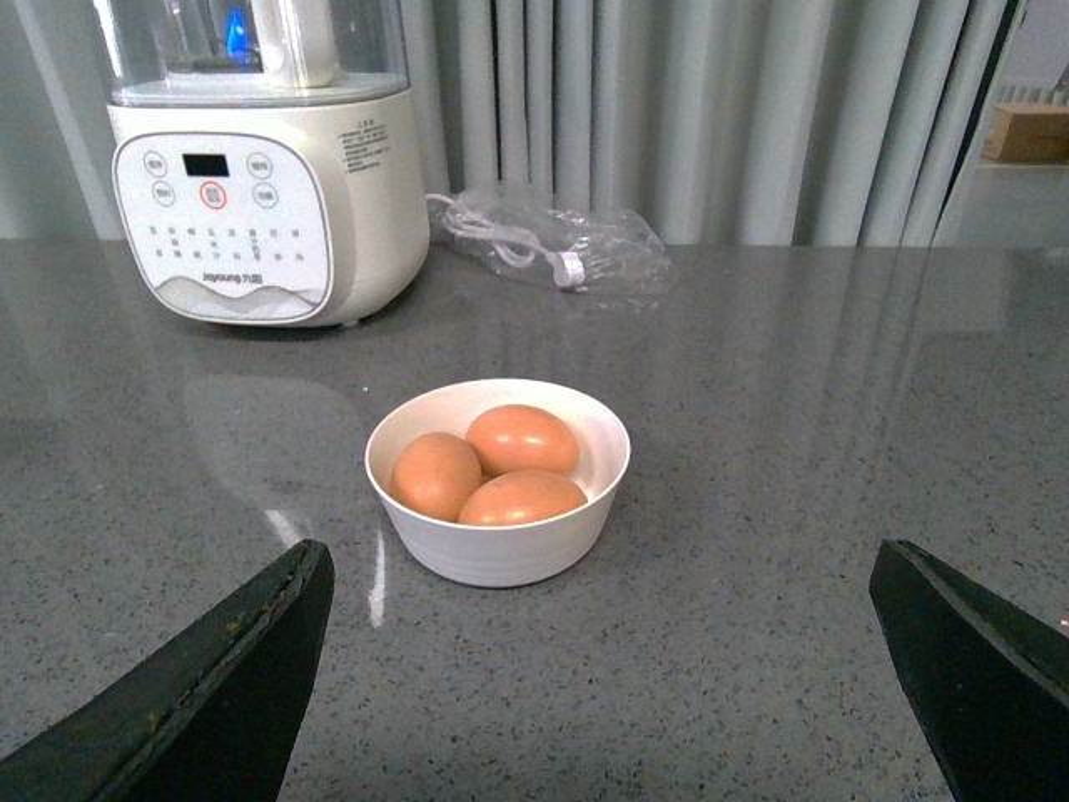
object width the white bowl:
116 millimeters
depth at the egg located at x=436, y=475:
296 millimeters
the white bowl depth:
271 millimeters
